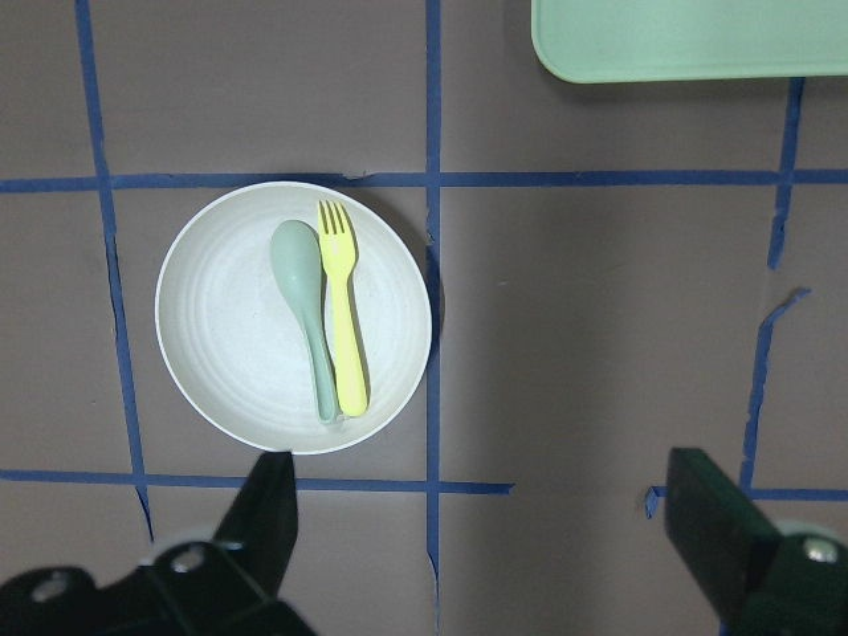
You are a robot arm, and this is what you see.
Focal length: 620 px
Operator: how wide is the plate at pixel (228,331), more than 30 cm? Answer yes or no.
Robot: No
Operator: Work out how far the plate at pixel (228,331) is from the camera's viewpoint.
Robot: Maybe 46.5 cm.
